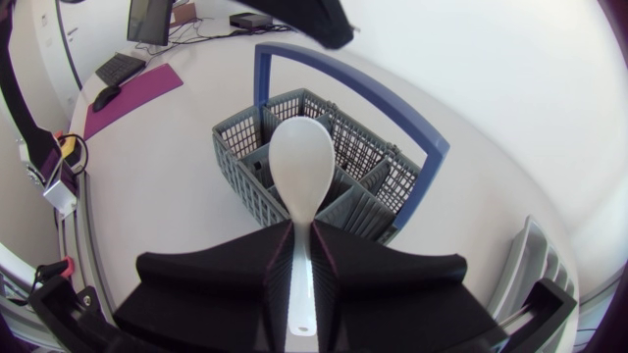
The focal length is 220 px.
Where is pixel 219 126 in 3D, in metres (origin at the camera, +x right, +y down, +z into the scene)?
(-0.104, -0.046, 0.255)

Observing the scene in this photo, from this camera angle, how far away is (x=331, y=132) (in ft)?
1.023

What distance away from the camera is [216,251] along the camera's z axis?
0.056 metres

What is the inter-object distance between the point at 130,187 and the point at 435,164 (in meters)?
0.444

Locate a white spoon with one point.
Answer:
[301, 161]

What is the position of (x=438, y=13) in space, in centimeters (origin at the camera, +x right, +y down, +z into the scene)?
(37.4, -42.8, 43.4)

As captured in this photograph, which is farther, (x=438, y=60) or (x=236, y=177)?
(x=438, y=60)

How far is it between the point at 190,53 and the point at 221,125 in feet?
2.234

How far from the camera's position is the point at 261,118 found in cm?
28.7

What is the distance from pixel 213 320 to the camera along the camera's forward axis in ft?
0.108

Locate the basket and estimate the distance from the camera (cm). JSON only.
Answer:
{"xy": [342, 172], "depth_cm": 21.8}

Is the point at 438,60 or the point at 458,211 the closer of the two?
the point at 458,211

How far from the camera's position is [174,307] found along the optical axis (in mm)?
34

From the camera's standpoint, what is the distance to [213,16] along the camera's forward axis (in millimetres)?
1380

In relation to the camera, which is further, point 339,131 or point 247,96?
point 247,96

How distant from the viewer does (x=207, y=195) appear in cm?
32.3

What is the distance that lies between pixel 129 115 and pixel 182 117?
7.54 inches

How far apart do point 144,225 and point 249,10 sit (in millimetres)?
1258

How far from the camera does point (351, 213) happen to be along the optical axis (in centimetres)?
23.7
